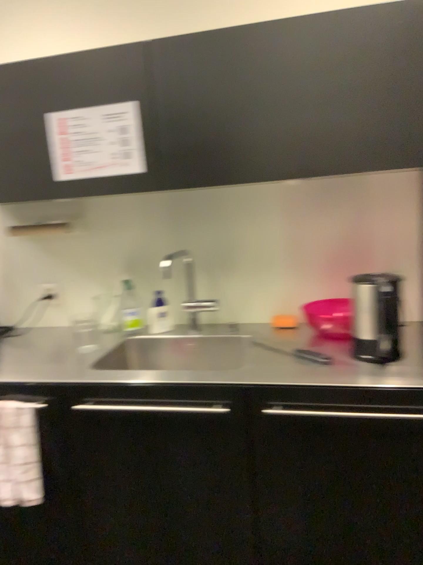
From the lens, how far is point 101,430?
55.0 inches

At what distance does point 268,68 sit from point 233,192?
0.53 meters

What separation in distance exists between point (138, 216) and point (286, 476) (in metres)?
1.12

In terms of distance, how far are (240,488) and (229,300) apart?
2.42ft

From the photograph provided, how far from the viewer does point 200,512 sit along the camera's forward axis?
1.40 meters

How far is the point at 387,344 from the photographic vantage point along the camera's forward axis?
1.35 metres

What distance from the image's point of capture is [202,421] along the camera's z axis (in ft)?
4.41

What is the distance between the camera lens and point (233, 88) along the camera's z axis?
140 centimetres

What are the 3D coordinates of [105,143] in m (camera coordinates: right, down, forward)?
(-0.34, -0.43, 1.54)

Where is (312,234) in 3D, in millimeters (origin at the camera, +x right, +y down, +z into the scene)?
(385, -159, 1780)

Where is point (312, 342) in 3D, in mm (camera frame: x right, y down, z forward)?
(363, 233, 1679)

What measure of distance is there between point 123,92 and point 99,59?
0.12 metres

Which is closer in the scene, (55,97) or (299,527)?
(299,527)

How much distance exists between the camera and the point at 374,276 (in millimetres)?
1497

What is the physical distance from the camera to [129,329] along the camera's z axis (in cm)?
196

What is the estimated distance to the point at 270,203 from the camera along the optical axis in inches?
70.4

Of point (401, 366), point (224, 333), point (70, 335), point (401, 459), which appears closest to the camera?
point (401, 459)

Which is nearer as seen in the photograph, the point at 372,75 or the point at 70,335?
the point at 372,75

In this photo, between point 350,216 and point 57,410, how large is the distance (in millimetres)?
1197

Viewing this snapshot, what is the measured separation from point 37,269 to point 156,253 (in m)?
0.55

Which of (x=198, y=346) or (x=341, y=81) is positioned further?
(x=198, y=346)

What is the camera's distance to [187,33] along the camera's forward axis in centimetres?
163

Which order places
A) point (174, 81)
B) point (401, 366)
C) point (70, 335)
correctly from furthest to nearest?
point (70, 335) → point (174, 81) → point (401, 366)
